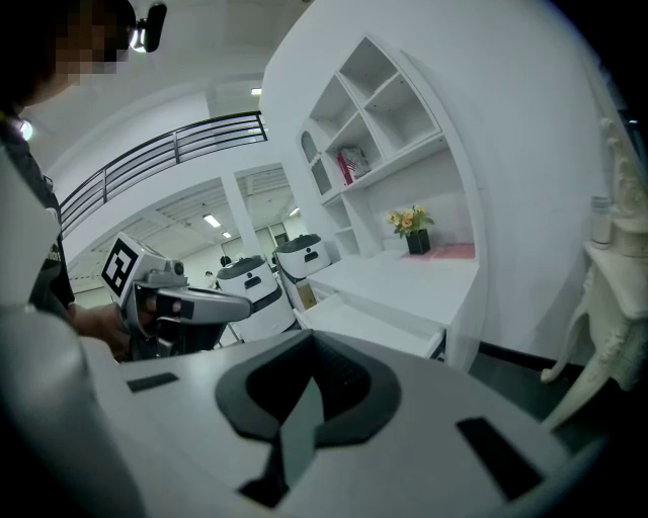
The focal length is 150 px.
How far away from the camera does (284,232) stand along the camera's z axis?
166.47 inches

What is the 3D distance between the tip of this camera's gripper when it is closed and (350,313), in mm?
709

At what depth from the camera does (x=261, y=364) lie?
6.2 centimetres

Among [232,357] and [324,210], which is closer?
[232,357]

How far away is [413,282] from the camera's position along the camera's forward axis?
0.555m

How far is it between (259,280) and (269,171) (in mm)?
2181

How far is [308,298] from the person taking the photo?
136.0cm

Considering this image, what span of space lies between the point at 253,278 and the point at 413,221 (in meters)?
1.368

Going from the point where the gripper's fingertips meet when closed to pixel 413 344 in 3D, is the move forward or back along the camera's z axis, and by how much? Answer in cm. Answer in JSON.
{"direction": "forward", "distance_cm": 31.8}

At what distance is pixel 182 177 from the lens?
63.29 inches

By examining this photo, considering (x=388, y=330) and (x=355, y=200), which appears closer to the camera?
(x=388, y=330)

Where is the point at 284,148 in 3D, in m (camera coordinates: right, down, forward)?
(-0.478, -1.638, 1.933)

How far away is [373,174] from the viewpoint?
75.9 cm

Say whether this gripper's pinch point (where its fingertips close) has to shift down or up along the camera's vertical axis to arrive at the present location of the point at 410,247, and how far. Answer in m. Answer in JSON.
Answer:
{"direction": "up", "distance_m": 0.122}

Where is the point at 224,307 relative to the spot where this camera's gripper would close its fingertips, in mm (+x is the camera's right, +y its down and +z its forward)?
(-91, -2, 37)

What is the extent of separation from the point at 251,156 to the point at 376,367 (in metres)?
2.782

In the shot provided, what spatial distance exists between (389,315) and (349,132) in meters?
1.031

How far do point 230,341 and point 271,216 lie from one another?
10.170 feet

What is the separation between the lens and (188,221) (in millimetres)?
2869

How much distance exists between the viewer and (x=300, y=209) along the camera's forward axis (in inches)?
90.81

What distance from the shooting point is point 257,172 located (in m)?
2.242

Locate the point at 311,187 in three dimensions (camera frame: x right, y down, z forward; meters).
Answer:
(-0.064, -0.877, 1.761)

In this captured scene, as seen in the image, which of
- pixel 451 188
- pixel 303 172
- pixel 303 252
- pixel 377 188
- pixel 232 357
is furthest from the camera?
pixel 303 172

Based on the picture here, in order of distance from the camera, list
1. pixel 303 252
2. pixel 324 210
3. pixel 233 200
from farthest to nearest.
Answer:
pixel 233 200 > pixel 303 252 > pixel 324 210

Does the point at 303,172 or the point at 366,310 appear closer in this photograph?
the point at 366,310

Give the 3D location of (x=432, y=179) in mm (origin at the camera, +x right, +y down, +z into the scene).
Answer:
(635, -437, 661)

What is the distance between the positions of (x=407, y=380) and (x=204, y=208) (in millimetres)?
4019
